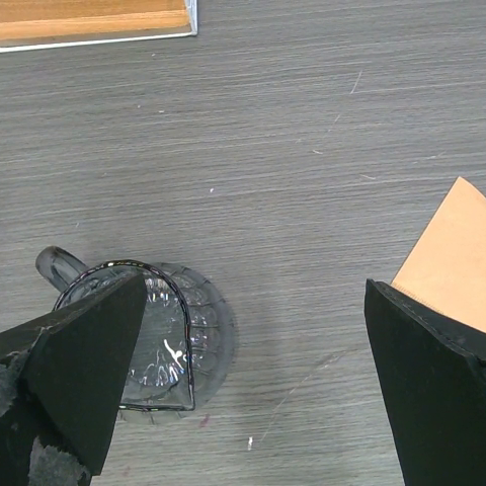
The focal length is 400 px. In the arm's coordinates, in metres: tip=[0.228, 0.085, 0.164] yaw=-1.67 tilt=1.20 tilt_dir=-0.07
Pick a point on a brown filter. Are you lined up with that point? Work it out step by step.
Brown filter: pixel (476, 268)
Where the gripper would land if lowered vertically: (268, 332)
Error right in the image ≈ 0.162 m
Error up in the image ≈ 0.049 m
Image right, in the arm's axes = (cos(yaw), sin(yaw)) = (cos(-1.67), sin(-1.67)) = (-0.099, -0.995)
Image up, in the arm's axes = (-sin(yaw), cos(yaw)) = (0.995, -0.099)
Move = error right · image right + error up · image up = 0.162 · (-0.099, -0.995) + 0.049 · (0.995, -0.099) = (0.033, -0.166) m
Target = tip + move = (0.228, 0.085) + (0.033, -0.166) = (0.261, -0.081) m
Length of the move = √(0.033² + (-0.166)²) = 0.169 m
Lined up (within 0.02 m)? 0.169 ≥ 0.02, so no
